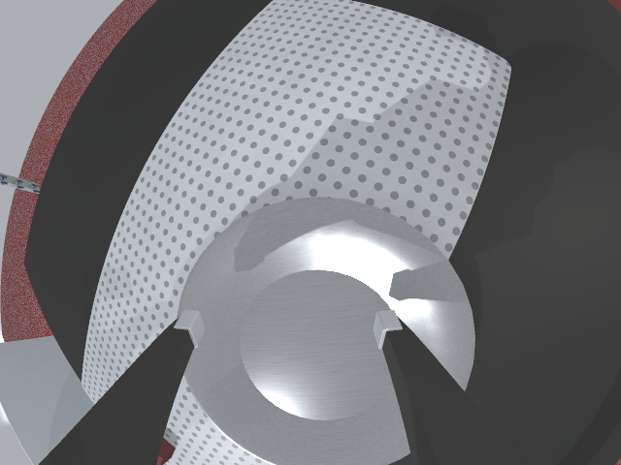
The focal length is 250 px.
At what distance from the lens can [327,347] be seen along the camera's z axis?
0.152 m

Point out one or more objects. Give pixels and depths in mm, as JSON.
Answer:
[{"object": "plate", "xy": [314, 327], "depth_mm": 155}]

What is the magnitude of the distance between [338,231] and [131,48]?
0.432 metres

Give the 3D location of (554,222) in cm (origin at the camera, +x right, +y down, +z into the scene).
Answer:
(18.9, -0.8, 13.2)

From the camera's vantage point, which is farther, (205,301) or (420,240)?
(205,301)

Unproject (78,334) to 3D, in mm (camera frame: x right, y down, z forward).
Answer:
(-300, 132, 211)

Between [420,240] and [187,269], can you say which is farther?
[187,269]

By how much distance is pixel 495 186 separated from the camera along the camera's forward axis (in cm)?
14.6

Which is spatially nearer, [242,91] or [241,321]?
[241,321]

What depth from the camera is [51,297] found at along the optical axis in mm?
232

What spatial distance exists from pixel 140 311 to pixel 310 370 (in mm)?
162

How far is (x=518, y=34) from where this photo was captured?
0.148m

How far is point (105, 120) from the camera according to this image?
0.779 feet

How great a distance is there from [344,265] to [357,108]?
0.378ft

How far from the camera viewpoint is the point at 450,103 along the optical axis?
0.157 m

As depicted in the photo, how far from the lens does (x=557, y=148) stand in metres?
0.135

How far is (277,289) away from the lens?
16.3 cm

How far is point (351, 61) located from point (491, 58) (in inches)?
5.37
